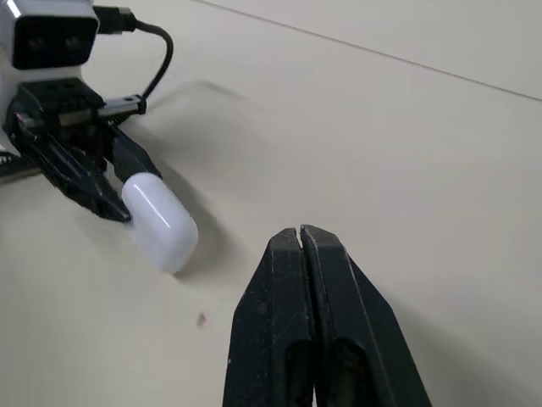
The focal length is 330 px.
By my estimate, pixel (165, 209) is 0.17 m from the camera.
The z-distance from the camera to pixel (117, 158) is 0.21 m.
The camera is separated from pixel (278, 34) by 0.32 m.
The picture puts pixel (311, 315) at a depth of 0.06 m.
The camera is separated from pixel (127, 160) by 0.20 m.
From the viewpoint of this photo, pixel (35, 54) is 0.18 m away.
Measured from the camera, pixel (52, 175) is 0.19 m away.
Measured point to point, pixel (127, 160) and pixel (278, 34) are 0.21 m apart.
